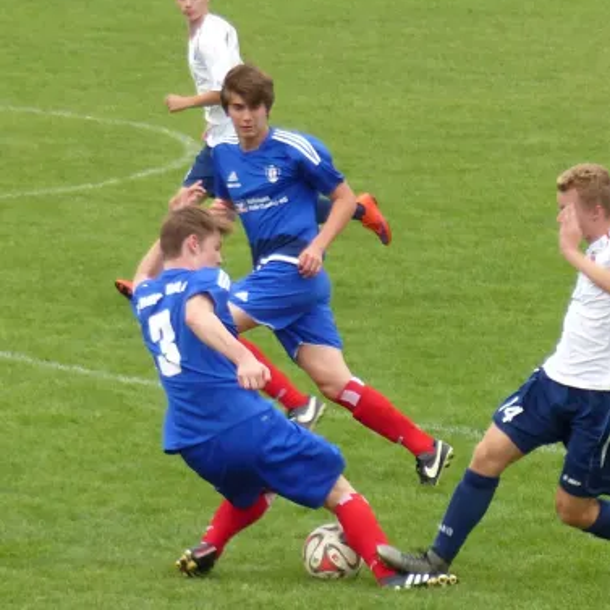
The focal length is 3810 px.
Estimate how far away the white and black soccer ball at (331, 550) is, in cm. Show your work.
Edges: (302, 560), (361, 560)
Physical size ≈ 25.8 cm
Apparent size = 361 - 302 = 59 px
Distance = focal length * physical size / apparent size = 3810 * 25.8 / 59 = 1666.1 cm
